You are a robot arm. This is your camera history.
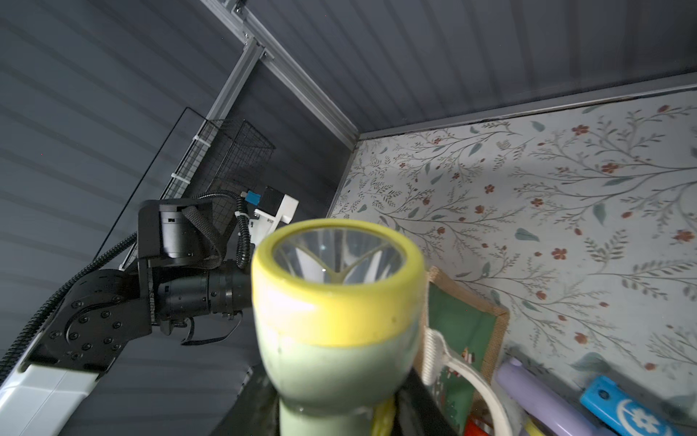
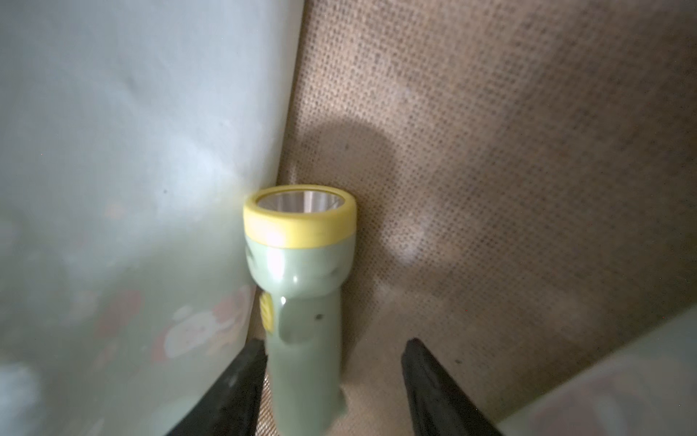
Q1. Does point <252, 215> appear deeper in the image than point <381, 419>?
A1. Nope.

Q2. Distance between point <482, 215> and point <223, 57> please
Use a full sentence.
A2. The distance of point <482, 215> from point <223, 57> is about 0.094 m.

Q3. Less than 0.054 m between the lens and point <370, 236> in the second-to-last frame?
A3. Nope.

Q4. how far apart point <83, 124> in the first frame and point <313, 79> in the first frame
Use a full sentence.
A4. The vector from point <83, 124> in the first frame to point <313, 79> in the first frame has a length of 0.496 m.

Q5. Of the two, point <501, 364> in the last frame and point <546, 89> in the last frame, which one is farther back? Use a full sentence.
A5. Measured from the camera, the farther of point <501, 364> in the last frame and point <546, 89> in the last frame is point <501, 364> in the last frame.

